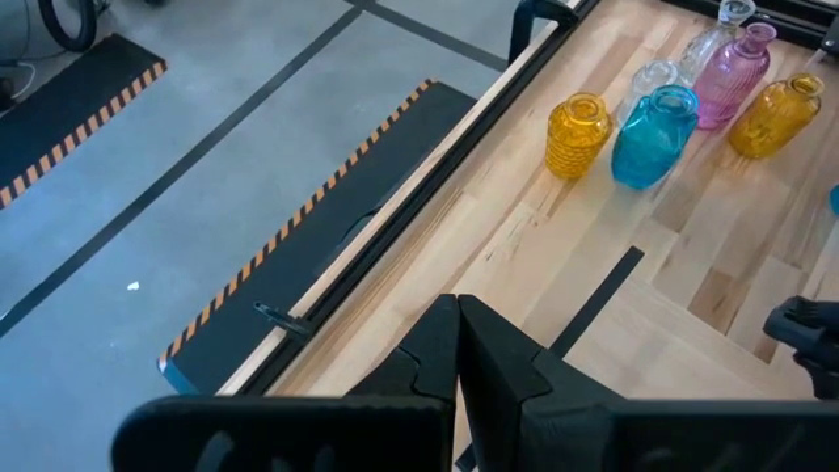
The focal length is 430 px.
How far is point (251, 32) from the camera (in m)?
2.121
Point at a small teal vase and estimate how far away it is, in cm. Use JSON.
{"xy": [660, 126], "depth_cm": 44.4}
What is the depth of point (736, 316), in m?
0.453
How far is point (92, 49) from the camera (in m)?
2.180
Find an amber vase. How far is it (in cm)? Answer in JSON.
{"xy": [581, 122], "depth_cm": 47.2}
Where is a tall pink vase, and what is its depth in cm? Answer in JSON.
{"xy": [732, 72], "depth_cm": 49.6}
